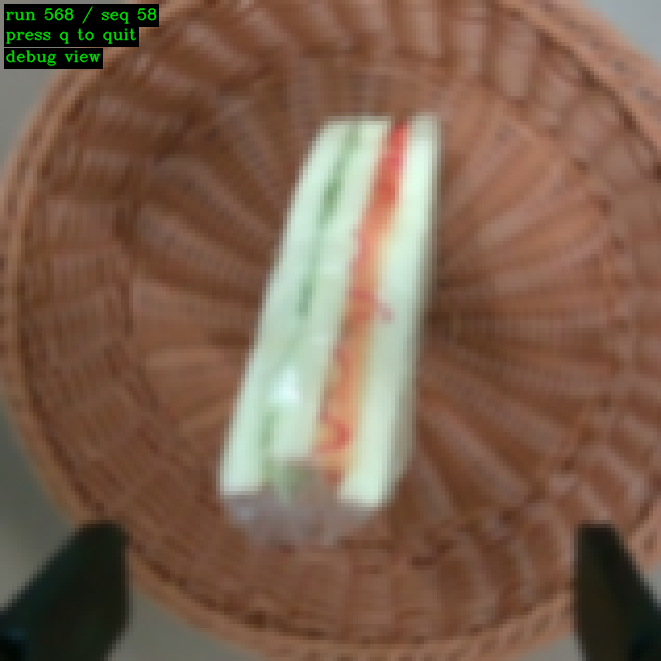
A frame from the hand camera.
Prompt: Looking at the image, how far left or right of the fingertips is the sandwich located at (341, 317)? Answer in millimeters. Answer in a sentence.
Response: The lateral offset of the sandwich located at (341, 317) from the gripper fingertips is 10 millimetres to the left.

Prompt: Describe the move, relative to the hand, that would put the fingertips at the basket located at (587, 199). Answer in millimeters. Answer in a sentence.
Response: Using the gripper's own axes, the move from the fingertips to the basket located at (587, 199) is 84 millimetres to the right, 63 millimetres up and 160 millimetres forward.

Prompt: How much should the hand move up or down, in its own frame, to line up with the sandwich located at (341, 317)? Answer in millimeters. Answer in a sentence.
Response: The up/down move of the end effector in its own frame that lines it up with the sandwich located at (341, 317) is 29 millimetres up.

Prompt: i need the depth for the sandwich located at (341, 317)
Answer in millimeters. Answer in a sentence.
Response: From the lens, the sandwich located at (341, 317) is about 245 millimetres away.

